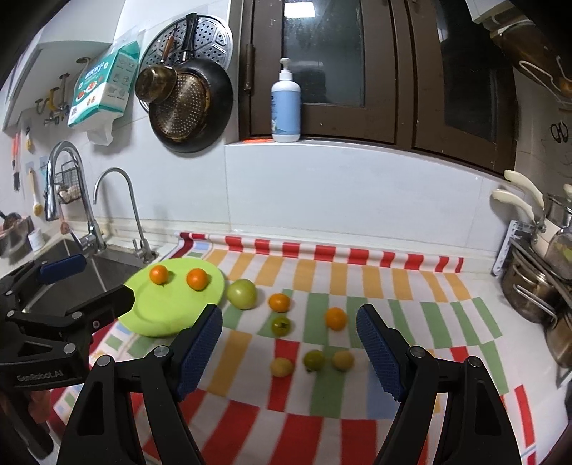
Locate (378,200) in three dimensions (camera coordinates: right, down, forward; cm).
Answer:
(18.4, -9.4, 42.4)

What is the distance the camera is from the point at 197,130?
14.89 inches

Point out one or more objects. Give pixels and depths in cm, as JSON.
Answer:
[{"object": "green plate", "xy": [168, 315], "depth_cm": 31.8}]

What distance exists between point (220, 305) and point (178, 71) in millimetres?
483

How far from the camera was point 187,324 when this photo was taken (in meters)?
0.290

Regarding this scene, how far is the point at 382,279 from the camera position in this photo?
1.385ft

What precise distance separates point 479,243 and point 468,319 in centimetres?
23.6

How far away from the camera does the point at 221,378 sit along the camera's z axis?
23.4 cm

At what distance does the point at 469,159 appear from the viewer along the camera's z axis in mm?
378

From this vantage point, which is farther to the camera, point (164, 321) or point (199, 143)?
point (199, 143)

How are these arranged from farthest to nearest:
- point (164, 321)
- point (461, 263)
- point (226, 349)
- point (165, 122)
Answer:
point (461, 263), point (165, 122), point (164, 321), point (226, 349)

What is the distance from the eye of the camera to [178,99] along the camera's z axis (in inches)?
13.42

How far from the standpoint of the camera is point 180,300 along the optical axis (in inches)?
13.92

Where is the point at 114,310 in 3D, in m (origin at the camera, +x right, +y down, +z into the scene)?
(-0.103, 0.038, 0.096)

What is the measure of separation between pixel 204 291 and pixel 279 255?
0.630 ft

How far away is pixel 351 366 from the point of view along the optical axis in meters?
0.243

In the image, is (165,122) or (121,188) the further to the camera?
(121,188)

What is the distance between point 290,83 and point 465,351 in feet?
1.896
